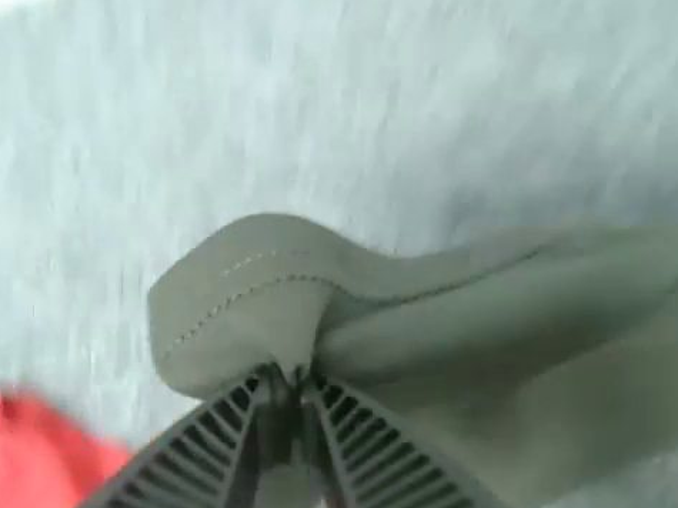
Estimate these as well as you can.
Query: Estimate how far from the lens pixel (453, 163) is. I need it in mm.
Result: Approximately 332 mm
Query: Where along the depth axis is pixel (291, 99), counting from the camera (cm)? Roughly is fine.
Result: Approximately 36 cm
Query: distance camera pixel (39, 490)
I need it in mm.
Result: Approximately 284 mm
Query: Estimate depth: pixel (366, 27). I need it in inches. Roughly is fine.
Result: Approximately 14 in
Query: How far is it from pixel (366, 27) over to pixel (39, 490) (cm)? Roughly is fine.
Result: Approximately 29 cm
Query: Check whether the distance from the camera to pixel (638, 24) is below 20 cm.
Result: No
